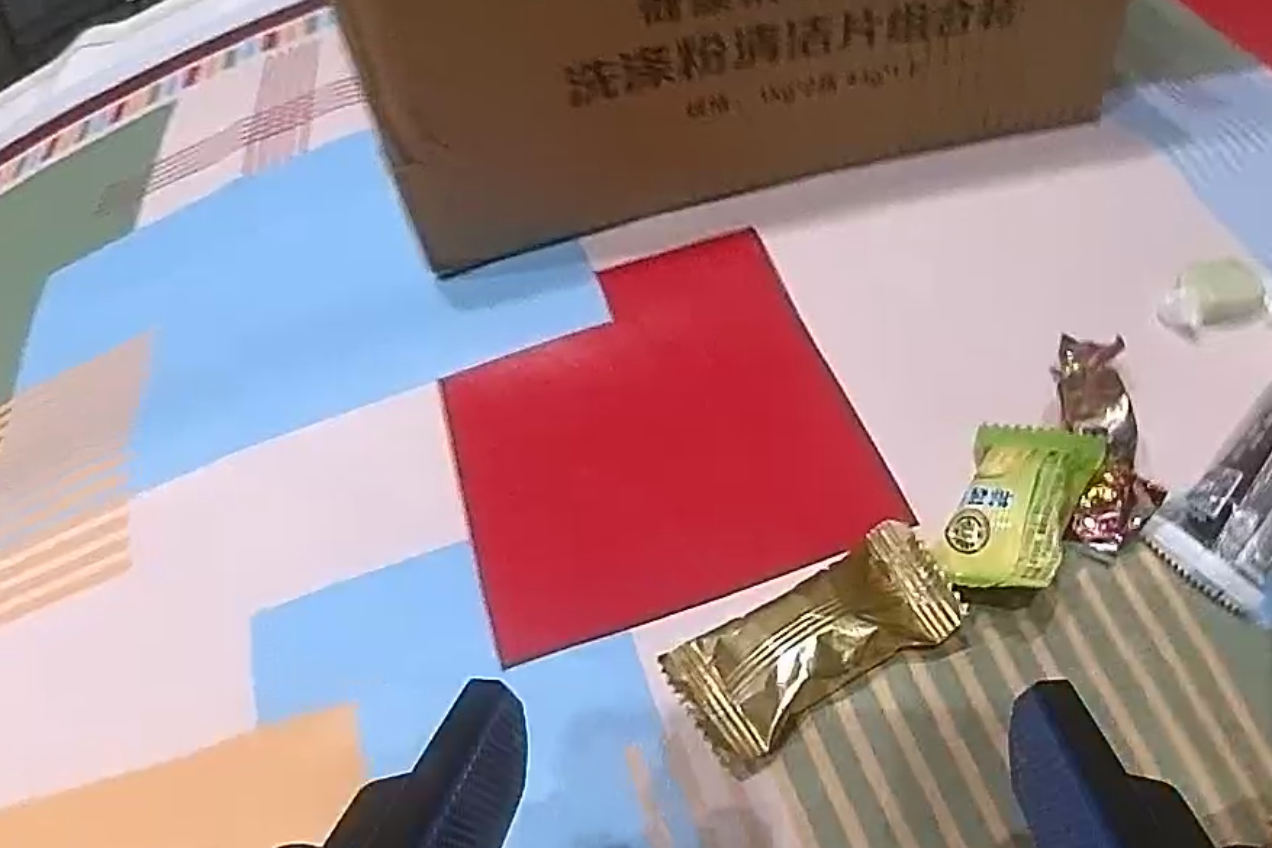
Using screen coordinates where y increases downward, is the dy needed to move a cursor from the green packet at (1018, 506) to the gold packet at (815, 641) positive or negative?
positive
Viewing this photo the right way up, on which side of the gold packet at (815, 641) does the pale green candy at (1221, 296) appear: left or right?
right
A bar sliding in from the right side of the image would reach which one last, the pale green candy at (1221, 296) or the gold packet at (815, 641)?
the gold packet
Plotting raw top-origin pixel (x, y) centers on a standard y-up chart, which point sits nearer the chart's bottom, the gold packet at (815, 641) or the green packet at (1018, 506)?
the green packet
